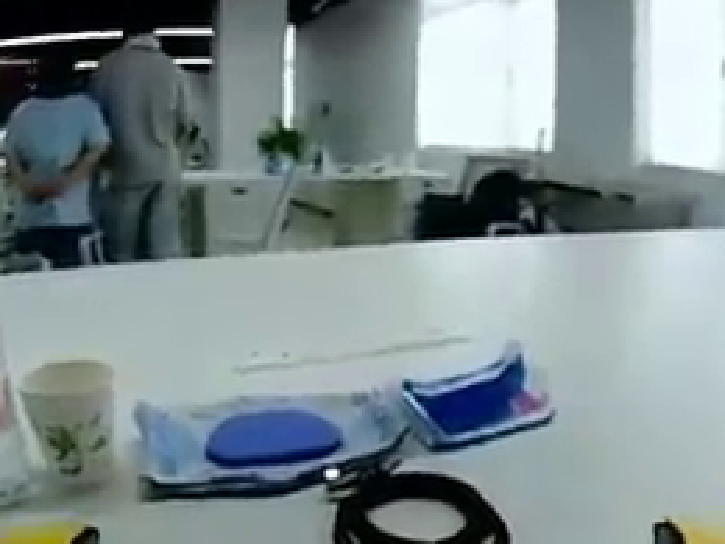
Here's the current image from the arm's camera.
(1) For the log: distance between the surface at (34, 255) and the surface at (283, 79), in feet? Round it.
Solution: 13
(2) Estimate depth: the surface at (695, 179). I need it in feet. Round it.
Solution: 8
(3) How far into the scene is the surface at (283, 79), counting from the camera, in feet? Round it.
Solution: 19
